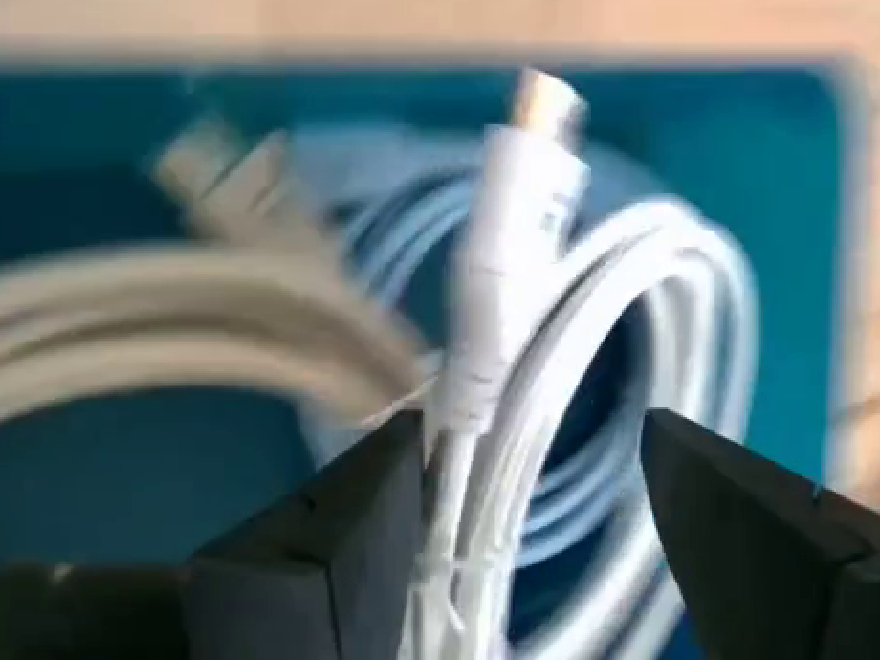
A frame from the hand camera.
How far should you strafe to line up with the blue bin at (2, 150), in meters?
0.112 meters to the left.
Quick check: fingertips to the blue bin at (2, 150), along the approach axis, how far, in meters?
0.040 meters.
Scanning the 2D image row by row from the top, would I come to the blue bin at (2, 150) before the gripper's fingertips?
Yes.
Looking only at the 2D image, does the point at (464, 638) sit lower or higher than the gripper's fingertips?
Lower.
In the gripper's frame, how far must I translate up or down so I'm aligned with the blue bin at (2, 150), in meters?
0.045 meters up.
